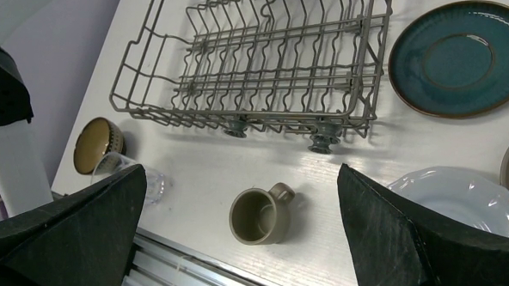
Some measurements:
<question>I need the distance from the fingertips to the olive-grey mug.
Options: 12.2 inches | 5.7 inches</question>
<answer>12.2 inches</answer>
<question>Give me the range from the camera to the teal plate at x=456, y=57.
Options: 14.7 inches | 10.3 inches</question>
<answer>14.7 inches</answer>
<question>Where is the teal plate left-right relative to the gripper fingers, and how far?
Options: left: 9.1 inches | right: 9.1 inches</question>
<answer>right: 9.1 inches</answer>
